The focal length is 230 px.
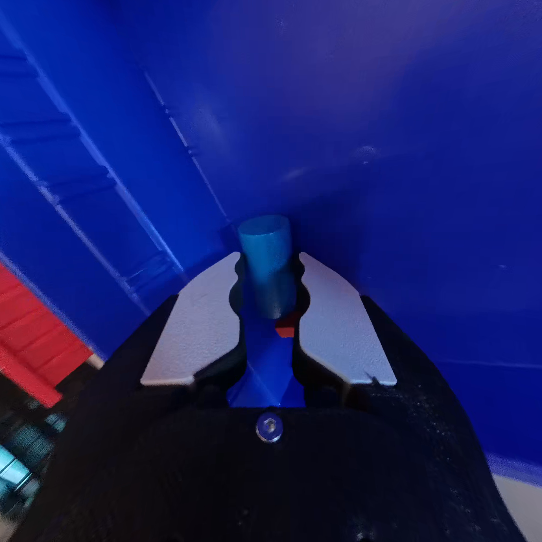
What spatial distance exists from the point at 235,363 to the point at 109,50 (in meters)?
0.16

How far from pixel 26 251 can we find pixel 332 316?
111 millimetres

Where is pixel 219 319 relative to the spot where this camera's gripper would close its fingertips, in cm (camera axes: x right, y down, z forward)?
(-1.8, 2.6, -6.2)

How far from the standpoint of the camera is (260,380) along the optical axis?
147 millimetres

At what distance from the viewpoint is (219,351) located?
7.1 cm

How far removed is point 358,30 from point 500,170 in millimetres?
74

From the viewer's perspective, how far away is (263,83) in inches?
4.13

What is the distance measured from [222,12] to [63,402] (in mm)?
1035

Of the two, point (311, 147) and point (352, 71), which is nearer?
point (352, 71)

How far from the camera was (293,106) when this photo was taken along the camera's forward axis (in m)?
0.10

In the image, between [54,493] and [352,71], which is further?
[352,71]

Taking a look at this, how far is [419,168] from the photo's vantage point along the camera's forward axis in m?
0.10

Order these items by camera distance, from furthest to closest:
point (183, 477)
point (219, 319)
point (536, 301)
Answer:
point (536, 301)
point (219, 319)
point (183, 477)

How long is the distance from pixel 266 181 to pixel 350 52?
0.207 feet

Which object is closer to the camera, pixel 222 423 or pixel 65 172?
pixel 222 423

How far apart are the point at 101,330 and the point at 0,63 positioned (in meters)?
0.10

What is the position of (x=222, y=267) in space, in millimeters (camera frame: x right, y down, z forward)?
(-24, -2, 110)

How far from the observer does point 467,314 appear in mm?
121

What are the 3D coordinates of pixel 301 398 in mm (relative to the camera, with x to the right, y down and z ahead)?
(21, 88, 157)

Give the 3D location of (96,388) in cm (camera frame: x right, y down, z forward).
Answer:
(-4.6, 3.1, 6.0)

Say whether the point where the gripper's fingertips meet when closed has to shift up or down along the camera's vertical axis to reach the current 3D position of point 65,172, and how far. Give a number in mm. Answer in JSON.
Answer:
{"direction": "up", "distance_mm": 31}

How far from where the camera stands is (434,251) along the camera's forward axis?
11.2cm

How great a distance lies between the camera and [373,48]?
0.273 feet

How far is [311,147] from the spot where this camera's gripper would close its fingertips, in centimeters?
6.5

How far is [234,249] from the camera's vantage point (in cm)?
14.8

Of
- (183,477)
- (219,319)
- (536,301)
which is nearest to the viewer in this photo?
(183,477)

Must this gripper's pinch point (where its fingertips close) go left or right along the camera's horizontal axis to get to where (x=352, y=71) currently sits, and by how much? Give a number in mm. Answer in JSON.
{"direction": "right", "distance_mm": 32}
